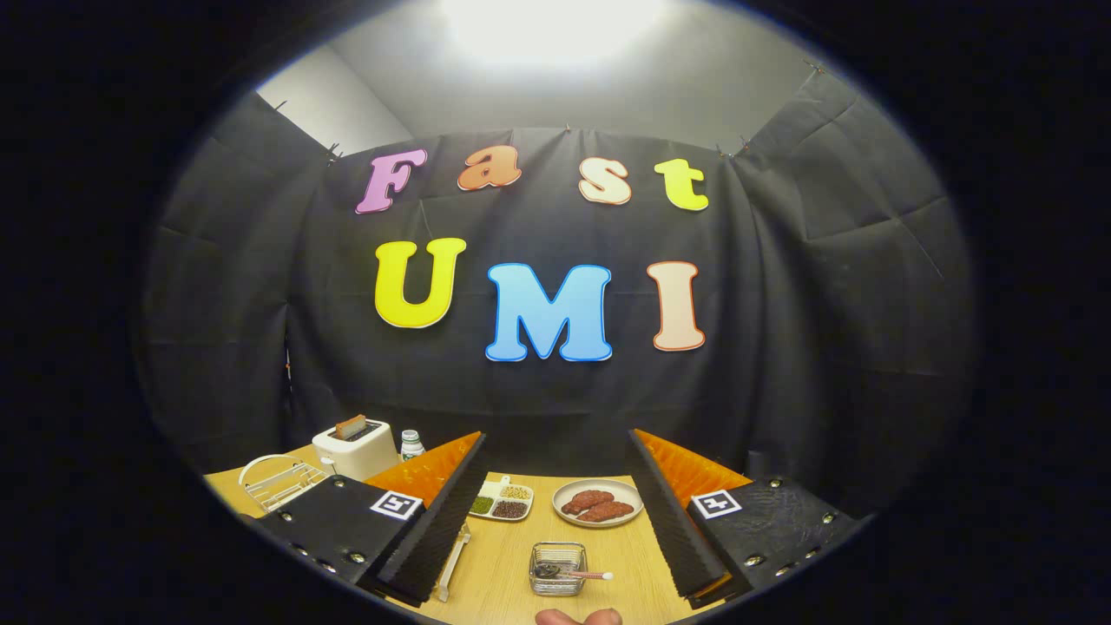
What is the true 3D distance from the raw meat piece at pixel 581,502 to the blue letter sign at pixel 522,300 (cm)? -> The distance is about 62.3 cm.
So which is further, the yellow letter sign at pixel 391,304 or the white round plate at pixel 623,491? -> The yellow letter sign, it's more distant.
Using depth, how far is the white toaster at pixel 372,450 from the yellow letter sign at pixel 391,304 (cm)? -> Around 50.6 cm.
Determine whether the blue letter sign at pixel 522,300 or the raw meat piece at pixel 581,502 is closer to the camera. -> That would be the raw meat piece.
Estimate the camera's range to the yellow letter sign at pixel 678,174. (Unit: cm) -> Around 87.9 cm.
